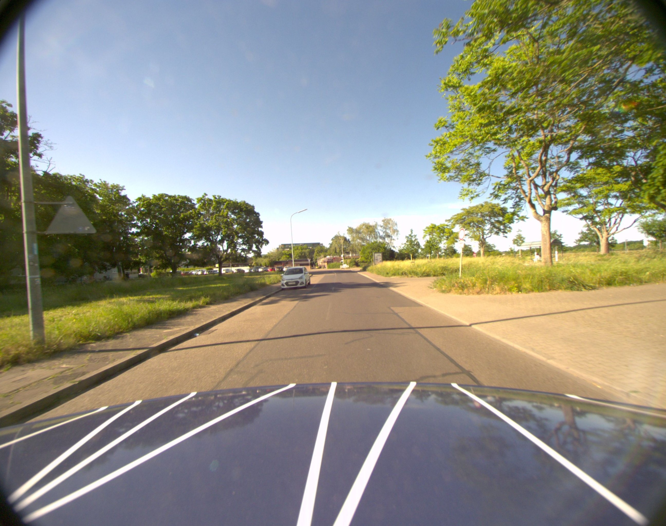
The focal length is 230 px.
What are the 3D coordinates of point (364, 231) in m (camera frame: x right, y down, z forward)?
(8.14, -8.98, 62.34)

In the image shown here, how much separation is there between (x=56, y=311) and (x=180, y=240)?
122 feet

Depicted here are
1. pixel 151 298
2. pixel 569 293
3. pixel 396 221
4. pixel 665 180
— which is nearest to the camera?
pixel 665 180

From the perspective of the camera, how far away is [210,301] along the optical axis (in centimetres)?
1105

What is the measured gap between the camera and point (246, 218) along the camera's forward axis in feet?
127

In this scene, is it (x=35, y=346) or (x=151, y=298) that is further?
(x=151, y=298)

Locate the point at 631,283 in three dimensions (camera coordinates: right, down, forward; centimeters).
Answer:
(1175, 72, 923)

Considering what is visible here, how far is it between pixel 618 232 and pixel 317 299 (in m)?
37.6

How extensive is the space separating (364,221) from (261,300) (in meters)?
57.8

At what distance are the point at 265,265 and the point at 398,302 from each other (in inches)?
2917

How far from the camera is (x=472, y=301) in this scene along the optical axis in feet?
28.6

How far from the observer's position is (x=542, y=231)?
1131 cm

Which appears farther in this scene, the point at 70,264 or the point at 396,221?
the point at 396,221

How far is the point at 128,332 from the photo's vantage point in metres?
6.13

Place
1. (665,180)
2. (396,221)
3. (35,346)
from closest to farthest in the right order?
1. (665,180)
2. (35,346)
3. (396,221)

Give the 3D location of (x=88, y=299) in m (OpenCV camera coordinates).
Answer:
(-13.54, 1.88, 12.89)

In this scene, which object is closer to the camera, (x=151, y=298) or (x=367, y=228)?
(x=151, y=298)

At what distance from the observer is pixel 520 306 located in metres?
7.43

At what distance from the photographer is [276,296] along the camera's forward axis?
45.1 feet

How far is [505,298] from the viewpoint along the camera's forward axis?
8.68 m

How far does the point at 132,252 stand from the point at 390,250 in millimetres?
58612

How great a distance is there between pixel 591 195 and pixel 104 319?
142 ft

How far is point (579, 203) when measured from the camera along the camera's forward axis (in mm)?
29605
